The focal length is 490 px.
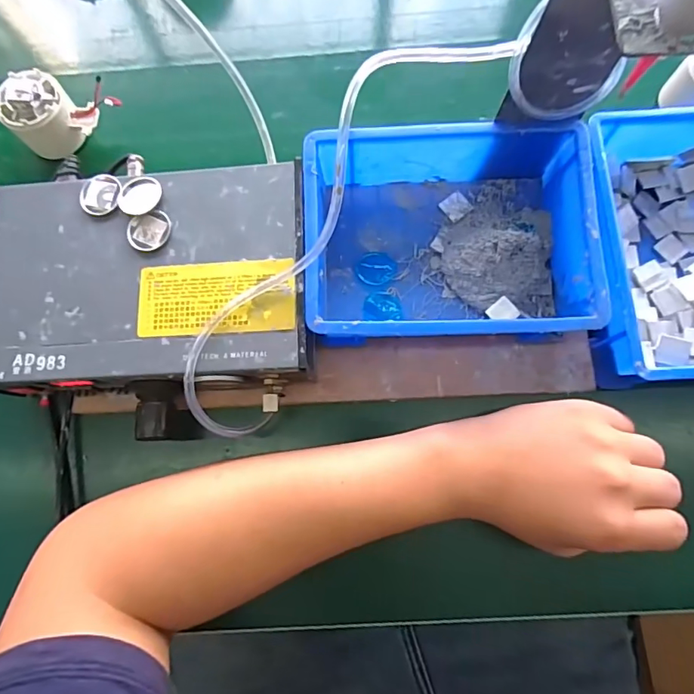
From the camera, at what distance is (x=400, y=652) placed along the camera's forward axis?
46.1 cm

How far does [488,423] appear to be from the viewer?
322 mm

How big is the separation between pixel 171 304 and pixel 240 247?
61 mm

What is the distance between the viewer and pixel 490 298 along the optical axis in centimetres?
37.5

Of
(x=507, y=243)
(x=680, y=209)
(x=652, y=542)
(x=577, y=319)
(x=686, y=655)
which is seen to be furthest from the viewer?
(x=686, y=655)

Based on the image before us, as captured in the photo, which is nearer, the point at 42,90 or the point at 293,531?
the point at 293,531

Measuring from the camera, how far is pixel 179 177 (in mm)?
347

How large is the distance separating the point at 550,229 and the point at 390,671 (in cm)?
41.3

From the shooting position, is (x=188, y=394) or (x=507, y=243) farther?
(x=507, y=243)

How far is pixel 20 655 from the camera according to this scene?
244 mm

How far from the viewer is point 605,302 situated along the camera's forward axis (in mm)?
318

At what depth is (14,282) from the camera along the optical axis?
1.100 feet

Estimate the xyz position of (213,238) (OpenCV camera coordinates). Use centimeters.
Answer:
(-9.4, -7.7, 33.4)

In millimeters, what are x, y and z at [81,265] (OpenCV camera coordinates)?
(-189, -59, 337)

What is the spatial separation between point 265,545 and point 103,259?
0.223 meters

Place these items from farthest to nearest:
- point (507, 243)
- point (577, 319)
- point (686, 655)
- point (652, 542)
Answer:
1. point (686, 655)
2. point (507, 243)
3. point (577, 319)
4. point (652, 542)

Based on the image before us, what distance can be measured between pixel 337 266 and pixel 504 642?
389 mm

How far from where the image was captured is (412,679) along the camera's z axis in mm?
451

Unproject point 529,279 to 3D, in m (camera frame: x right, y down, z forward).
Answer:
(0.137, -0.052, 0.371)

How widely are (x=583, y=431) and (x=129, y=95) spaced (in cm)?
47.3

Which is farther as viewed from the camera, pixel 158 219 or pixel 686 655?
pixel 686 655

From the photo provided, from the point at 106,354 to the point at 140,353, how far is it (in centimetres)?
2.3

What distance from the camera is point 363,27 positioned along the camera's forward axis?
0.459 meters
